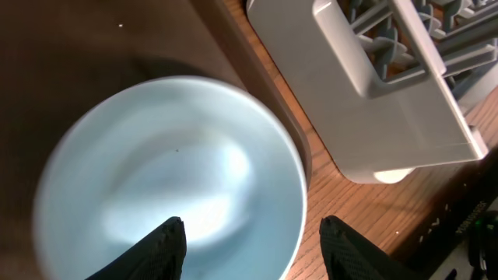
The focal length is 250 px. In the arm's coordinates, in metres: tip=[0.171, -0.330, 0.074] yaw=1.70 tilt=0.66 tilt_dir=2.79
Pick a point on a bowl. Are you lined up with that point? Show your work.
Bowl: at (180, 151)
Spot straight below the gripper: (209, 203)
Gap right in the image ≈ -0.021 m
Gap up in the image ≈ 0.035 m
Image right, in the arm's axes = (cos(yaw), sin(yaw)) = (cos(1.70), sin(1.70)) = (-0.129, 0.992)
Image up, in the arm's axes = (-sin(yaw), cos(yaw)) = (-0.992, -0.129)
Move = gap right · image right + gap up · image up = -0.021 · (-0.129, 0.992) + 0.035 · (-0.992, -0.129) = (-0.032, -0.025) m
Goal = tip + move = (0.171, -0.330) + (-0.032, -0.025) = (0.139, -0.355) m
Length of the move = √((-0.032)² + (-0.025)²) = 0.041 m
Lined up (within 0.02 m)? 0.041 ≥ 0.02, so no
